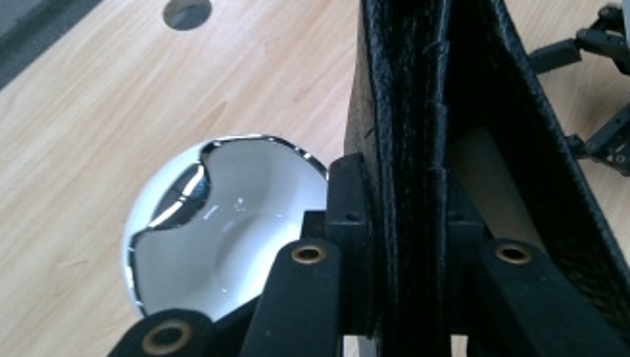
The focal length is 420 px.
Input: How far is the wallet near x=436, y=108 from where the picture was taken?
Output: 0.082 metres
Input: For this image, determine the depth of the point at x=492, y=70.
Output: 0.095 metres
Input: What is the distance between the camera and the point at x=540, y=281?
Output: 0.064 metres
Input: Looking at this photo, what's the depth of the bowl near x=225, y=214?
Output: 0.309 metres
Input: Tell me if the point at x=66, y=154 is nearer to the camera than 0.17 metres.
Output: No
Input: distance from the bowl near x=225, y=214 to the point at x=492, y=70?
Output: 0.245 metres
